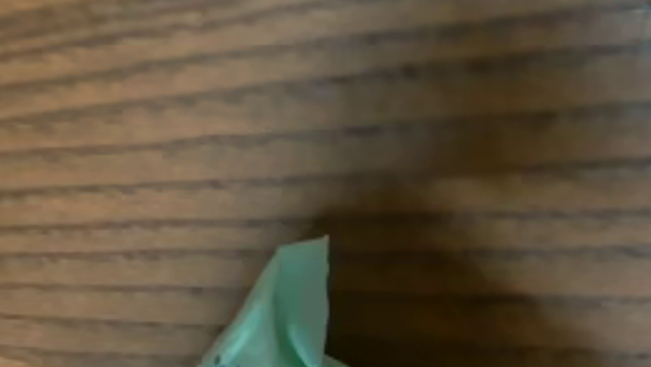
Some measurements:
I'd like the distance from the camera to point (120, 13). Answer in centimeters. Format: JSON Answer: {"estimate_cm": 14.7}
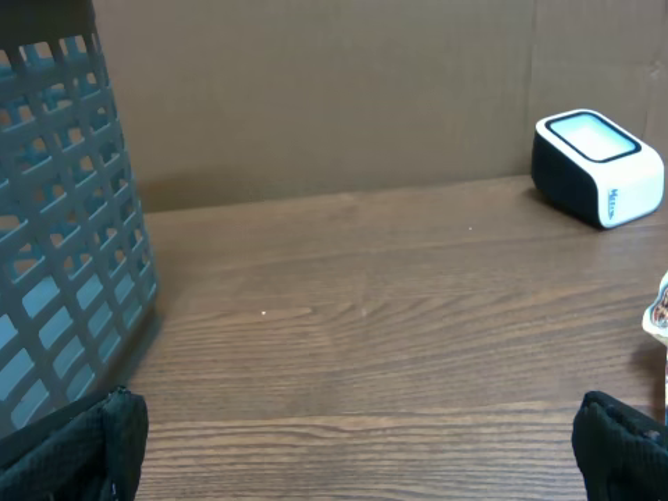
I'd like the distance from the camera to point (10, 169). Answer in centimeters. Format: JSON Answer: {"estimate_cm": 23.3}
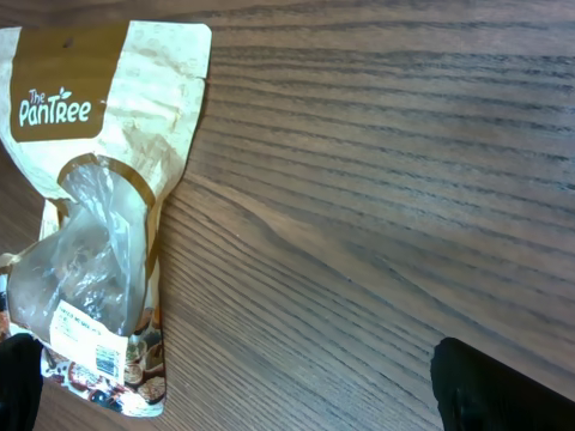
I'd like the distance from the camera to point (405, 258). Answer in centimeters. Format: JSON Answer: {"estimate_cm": 16.1}
